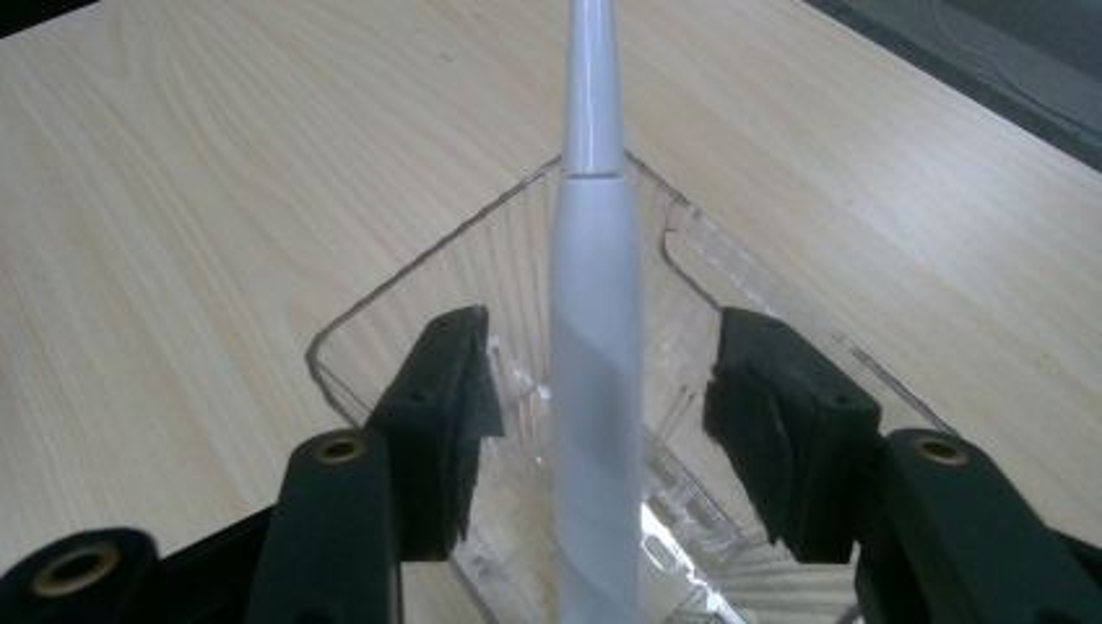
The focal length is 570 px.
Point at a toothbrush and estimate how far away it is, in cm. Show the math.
Position in the image: (593, 248)
Endpoints: (552, 312), (640, 312)
Apparent span = 640 - 552 = 88 px
Actual span ≈ 2.0 cm
Distance from the camera = focal length × actual span / apparent span = 570 × 2.0 / 88 = 13.0 cm
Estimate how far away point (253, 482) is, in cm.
21.6
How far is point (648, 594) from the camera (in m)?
0.20
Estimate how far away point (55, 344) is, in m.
0.24
